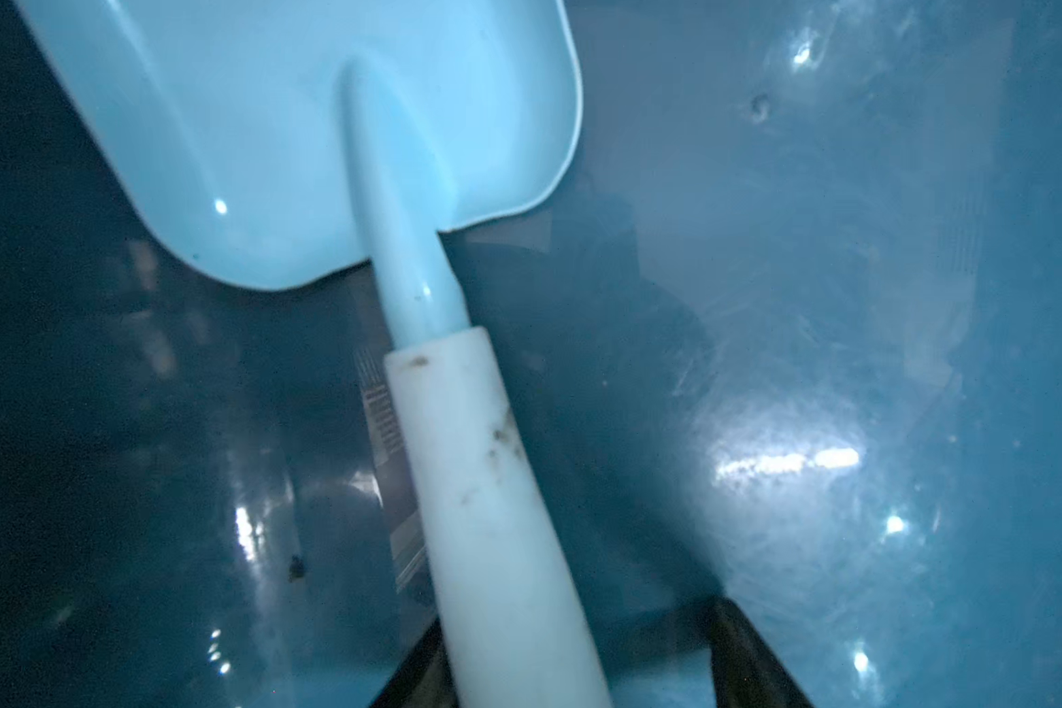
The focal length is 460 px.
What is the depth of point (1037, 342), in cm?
8.8
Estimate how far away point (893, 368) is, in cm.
8.9
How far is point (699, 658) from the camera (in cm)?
10.6
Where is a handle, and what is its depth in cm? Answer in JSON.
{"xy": [525, 664], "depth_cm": 6.9}
